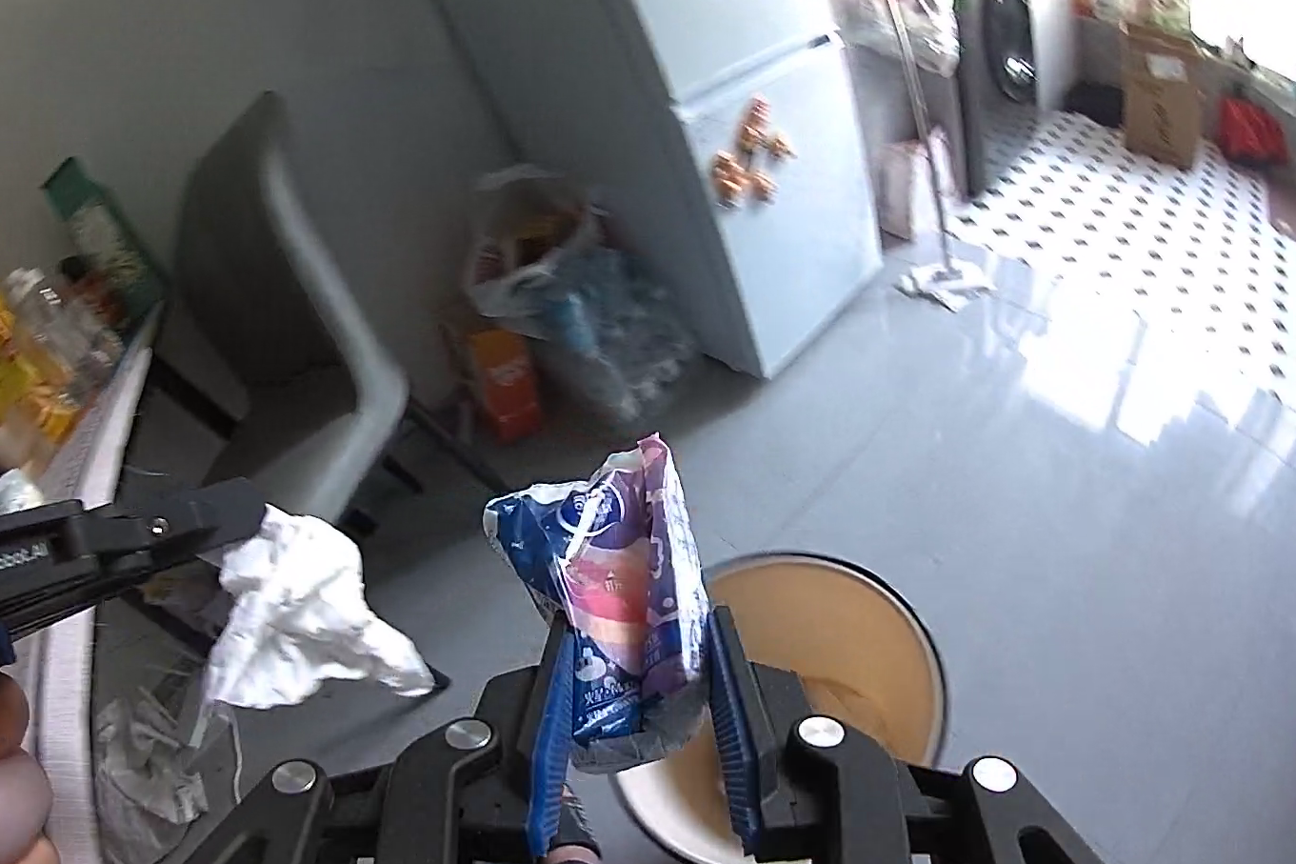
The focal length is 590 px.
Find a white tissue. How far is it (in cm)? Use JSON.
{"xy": [302, 622], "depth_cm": 14.7}
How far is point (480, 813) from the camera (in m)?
0.066
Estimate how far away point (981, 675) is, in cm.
66.4
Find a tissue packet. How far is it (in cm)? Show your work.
Position in the image: (603, 550)
Opposite edges: (574, 482), (675, 748)
Size in pixels = √((675 - 574)² + (748 - 482)²) = 285 px
Real size ≈ 6.5 cm
Depth = focal length × real size / size in pixels = 590 × 6.5 / 285 = 13.5 cm
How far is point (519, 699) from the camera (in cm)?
8.9
